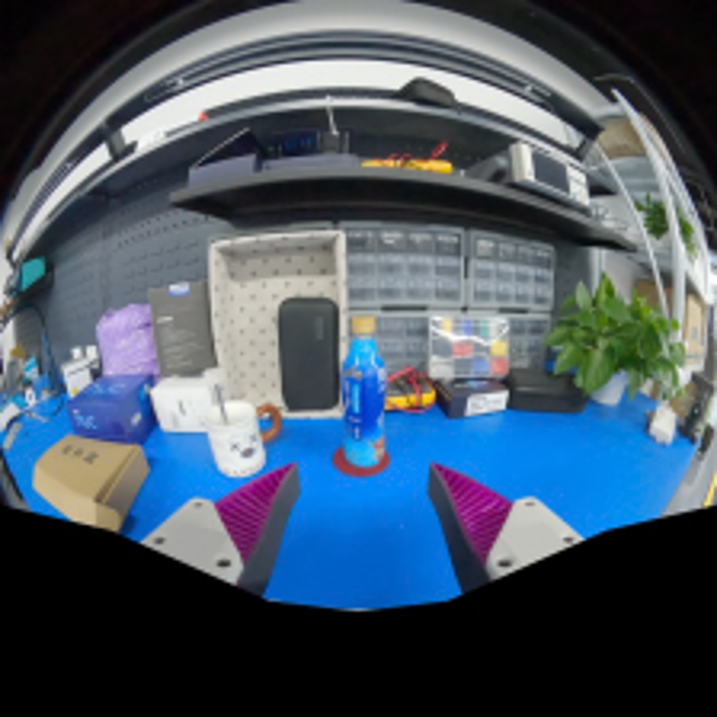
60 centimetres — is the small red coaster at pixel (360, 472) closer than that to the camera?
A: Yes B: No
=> A
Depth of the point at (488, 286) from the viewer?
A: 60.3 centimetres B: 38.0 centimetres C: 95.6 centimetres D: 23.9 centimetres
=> A
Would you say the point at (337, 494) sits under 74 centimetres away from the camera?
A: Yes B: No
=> A
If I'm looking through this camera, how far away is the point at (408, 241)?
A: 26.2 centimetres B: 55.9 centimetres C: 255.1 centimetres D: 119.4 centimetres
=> B
